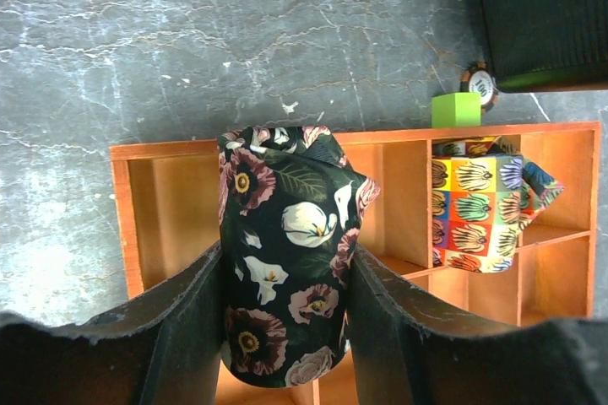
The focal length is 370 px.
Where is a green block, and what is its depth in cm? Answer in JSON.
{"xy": [456, 107], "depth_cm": 25.5}
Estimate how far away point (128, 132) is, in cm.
20.0
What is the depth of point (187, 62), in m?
0.208
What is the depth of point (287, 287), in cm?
11.0
